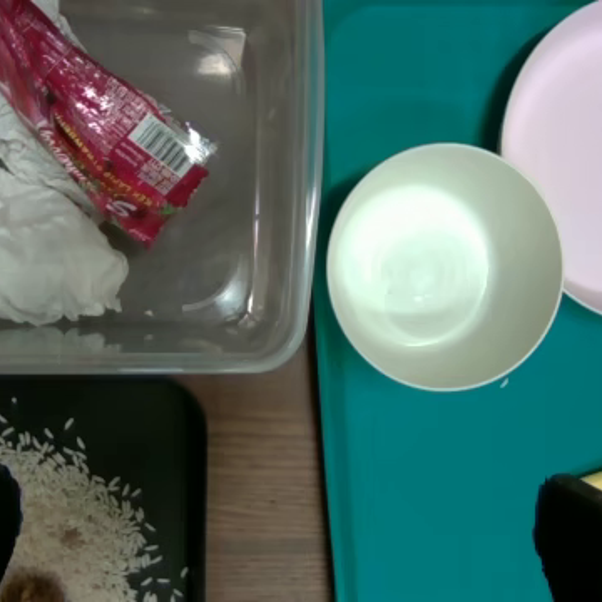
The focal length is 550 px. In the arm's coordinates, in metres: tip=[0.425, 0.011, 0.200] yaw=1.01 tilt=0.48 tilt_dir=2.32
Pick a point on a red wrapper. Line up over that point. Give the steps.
Red wrapper: pixel (86, 124)
Spot straight below the gripper: (226, 368)
Gap right in the picture ~ -0.067 m
Gap up in the picture ~ 0.116 m
Picture right, in the arm's axes = (cos(yaw), sin(yaw)) = (cos(1.01), sin(1.01)) = (0.532, 0.847)
Picture up, in the arm's axes = (-sin(yaw), cos(yaw)) = (-0.847, 0.532)
Move = gap right * picture right + gap up * picture up = -0.067 * (0.532, 0.847) + 0.116 * (-0.847, 0.532) = (-0.134, 0.005) m
Target = tip + move = (0.425, 0.011) + (-0.134, 0.005) = (0.291, 0.016) m
Length of the move = sqrt((-0.134)**2 + 0.005**2) = 0.134 m
Lined up already (within 0.02 m)? 0.134 >= 0.02, so no
